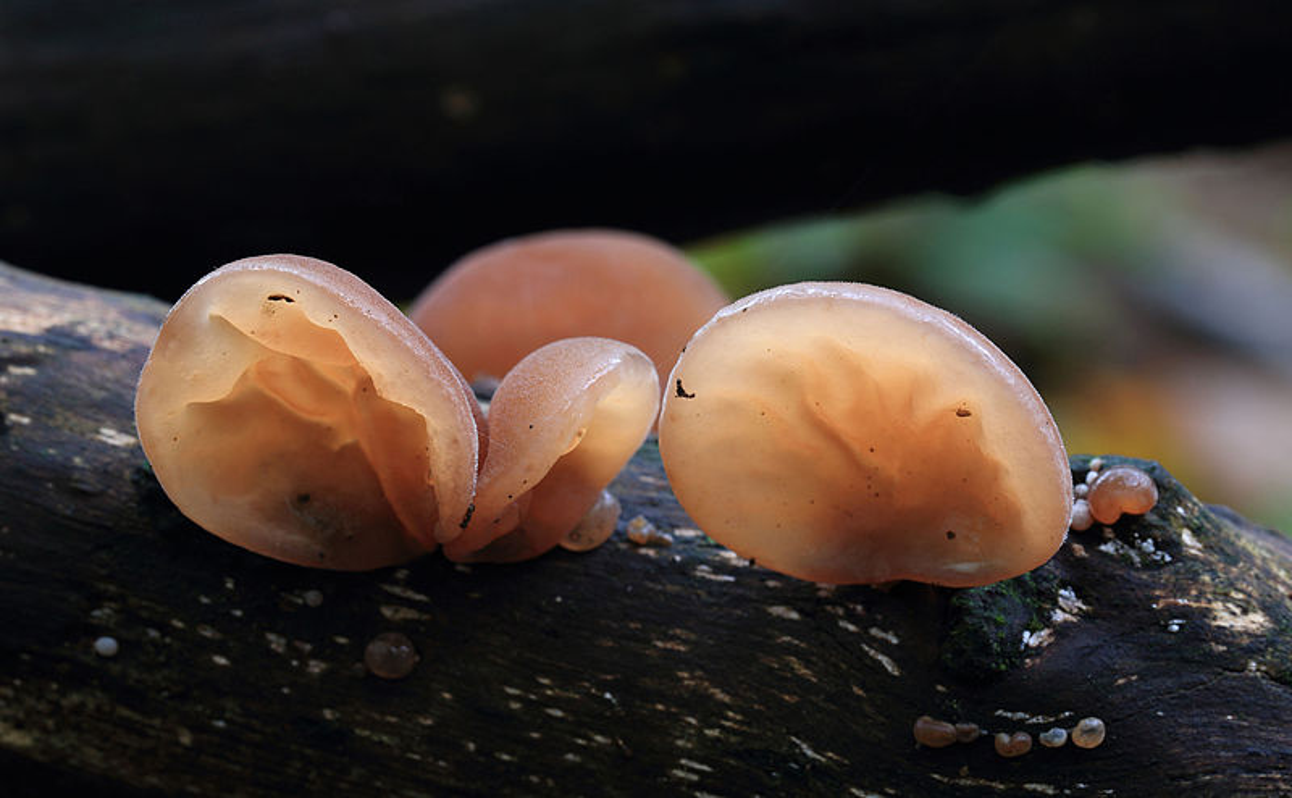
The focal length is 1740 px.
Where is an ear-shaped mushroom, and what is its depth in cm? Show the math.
Pixel: (863, 441)
Opposite edges: (669, 386), (1069, 499)
Apparent span = sqrt((1069 - 669)**2 + (499 - 386)**2) = 416 px
Real span ~ 4.0 cm
Depth = focal length * real span / apparent span = 1740 * 4.0 / 416 = 16.7 cm
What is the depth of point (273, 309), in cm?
16.3
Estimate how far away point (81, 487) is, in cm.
18.3
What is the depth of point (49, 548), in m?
0.18
